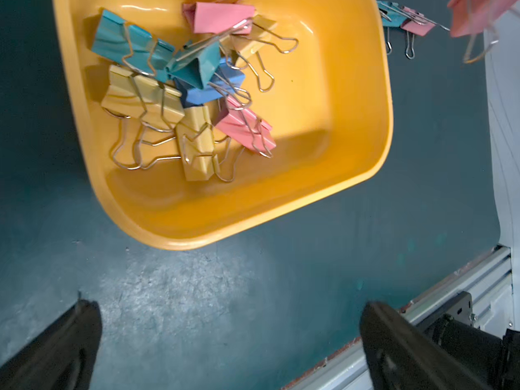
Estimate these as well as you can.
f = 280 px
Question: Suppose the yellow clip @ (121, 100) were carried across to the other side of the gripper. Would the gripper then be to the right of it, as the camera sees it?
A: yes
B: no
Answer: B

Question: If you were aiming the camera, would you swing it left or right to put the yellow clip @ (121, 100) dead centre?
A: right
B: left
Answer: B

